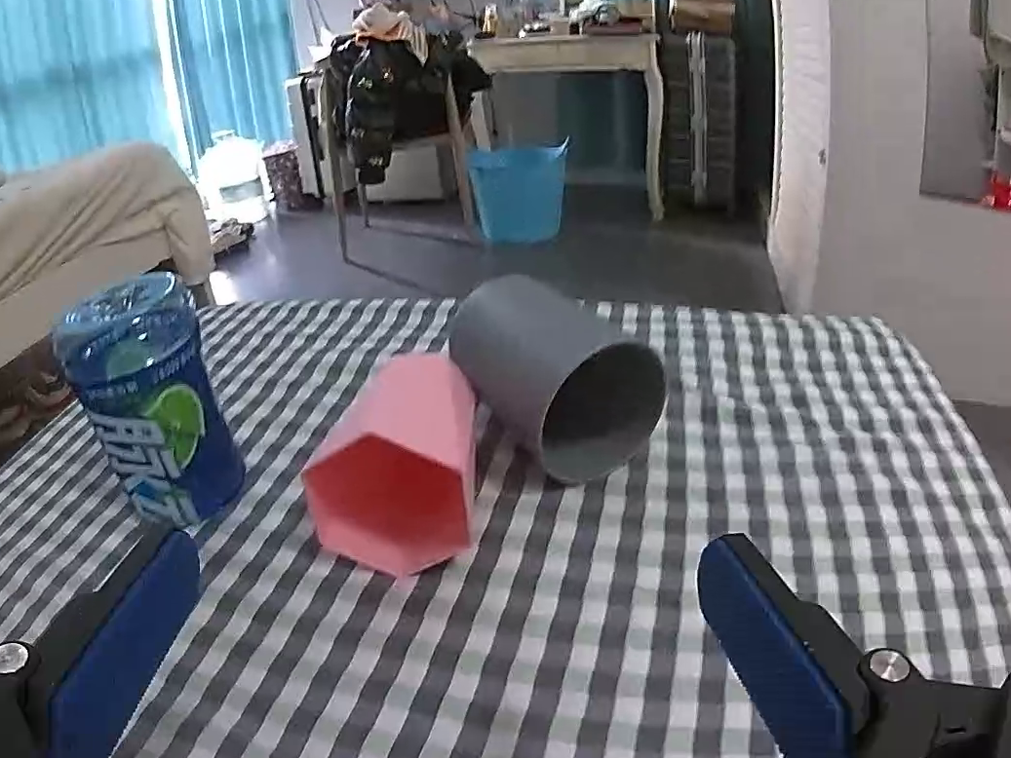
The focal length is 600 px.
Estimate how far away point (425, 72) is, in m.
1.667
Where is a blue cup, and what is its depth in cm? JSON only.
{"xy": [151, 397], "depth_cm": 23.6}
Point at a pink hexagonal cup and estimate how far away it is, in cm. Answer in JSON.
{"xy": [398, 479], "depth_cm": 21.7}
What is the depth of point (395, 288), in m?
1.841
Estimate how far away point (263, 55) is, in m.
3.051
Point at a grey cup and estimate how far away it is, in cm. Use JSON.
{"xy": [554, 378], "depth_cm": 24.2}
